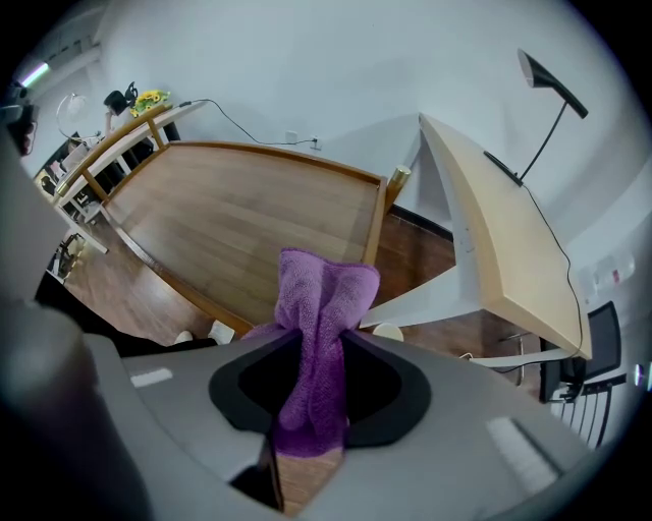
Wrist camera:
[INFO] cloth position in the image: (318, 304)
